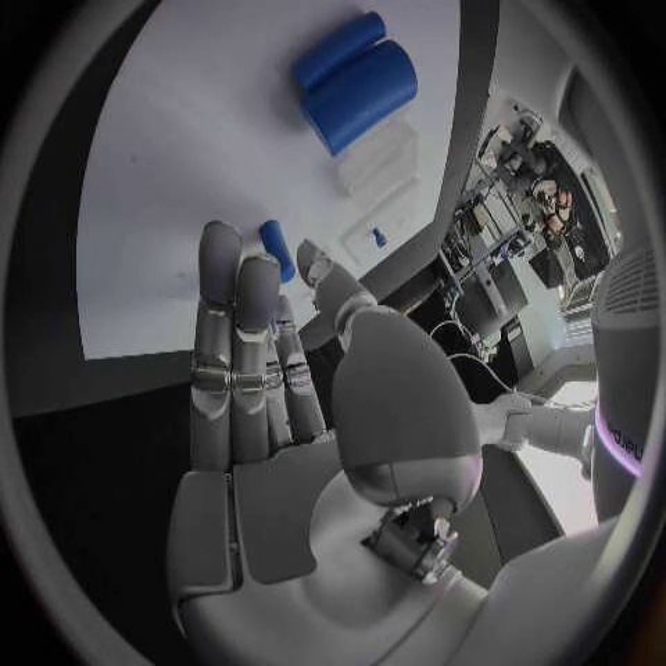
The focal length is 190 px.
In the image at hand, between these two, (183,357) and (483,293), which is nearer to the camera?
(183,357)

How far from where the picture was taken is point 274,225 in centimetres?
13.0

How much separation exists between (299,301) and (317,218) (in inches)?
5.81

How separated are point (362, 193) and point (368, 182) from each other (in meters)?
0.011

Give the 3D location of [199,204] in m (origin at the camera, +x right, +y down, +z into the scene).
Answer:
(-0.081, -0.064, 0.089)

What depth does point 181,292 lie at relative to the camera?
0.438ft

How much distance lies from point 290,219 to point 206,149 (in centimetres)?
8.9

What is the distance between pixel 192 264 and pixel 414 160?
219 mm

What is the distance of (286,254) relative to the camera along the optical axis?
12.5cm

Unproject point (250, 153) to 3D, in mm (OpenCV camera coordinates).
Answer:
(-47, -86, 86)

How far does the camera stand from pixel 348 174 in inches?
5.33

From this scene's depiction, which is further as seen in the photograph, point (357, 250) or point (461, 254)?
point (461, 254)

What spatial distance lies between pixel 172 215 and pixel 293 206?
0.302 ft

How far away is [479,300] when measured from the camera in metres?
1.062

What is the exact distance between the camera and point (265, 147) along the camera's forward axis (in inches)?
3.47

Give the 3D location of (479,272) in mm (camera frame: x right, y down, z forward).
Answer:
(1045, -331, 1019)

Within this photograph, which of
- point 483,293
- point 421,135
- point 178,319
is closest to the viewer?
point 421,135

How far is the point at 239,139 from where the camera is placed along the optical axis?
7.5 cm

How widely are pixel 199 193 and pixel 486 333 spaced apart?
5.080 feet

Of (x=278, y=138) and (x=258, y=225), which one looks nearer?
(x=278, y=138)

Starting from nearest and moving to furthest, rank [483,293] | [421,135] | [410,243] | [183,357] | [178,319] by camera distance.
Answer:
[421,135] → [178,319] → [183,357] → [410,243] → [483,293]

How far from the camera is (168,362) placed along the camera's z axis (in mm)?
232

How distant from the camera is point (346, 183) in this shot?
0.474 feet
